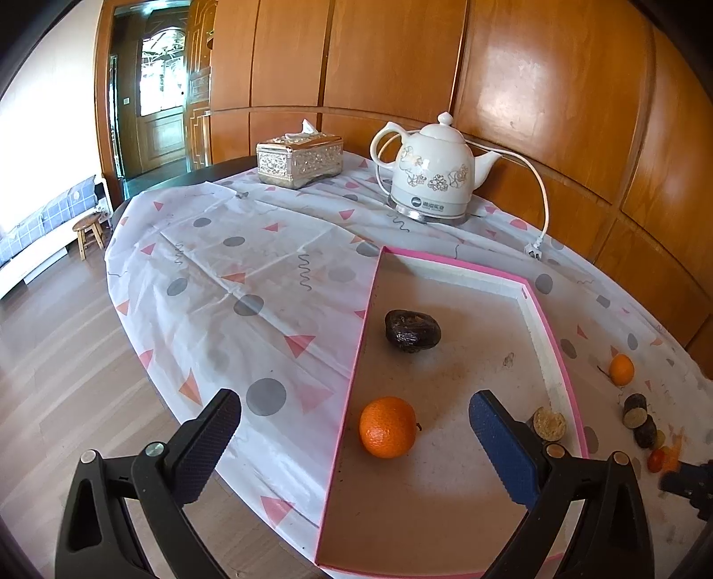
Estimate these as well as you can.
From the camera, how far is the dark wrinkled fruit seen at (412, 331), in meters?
It's about 0.207 meters away.
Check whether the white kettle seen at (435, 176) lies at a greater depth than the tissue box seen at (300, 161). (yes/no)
No
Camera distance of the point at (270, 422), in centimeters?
Close to 17.5 centimeters.
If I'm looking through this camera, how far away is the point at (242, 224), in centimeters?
38.3 centimeters.
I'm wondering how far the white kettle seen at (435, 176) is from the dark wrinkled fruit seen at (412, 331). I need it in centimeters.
My estimate is 30.6 centimeters.
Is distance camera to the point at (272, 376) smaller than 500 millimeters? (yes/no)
Yes
